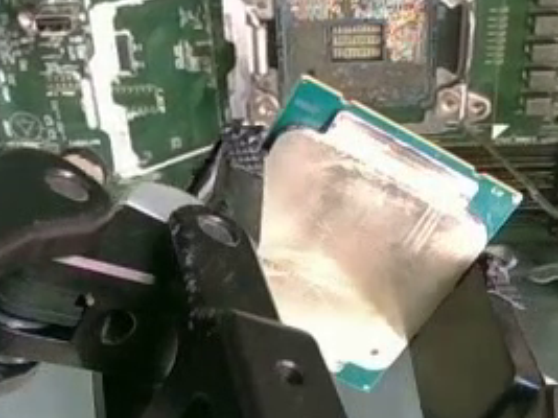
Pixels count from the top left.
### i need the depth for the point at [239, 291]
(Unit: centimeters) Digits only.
10.1

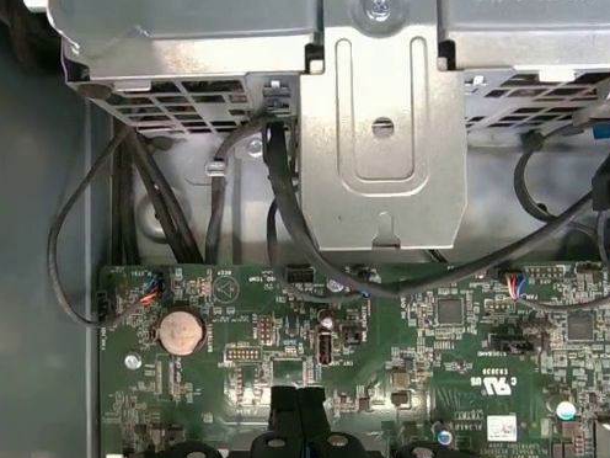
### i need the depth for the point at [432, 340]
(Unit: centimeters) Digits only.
22.7

